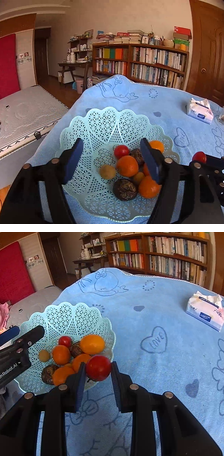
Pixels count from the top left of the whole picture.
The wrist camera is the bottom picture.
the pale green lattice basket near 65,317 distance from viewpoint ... 26.5 cm
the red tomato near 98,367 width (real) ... 2.5 cm
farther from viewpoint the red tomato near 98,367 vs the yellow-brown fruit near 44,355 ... The yellow-brown fruit
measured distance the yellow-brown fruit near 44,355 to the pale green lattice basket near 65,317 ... 10.3 cm
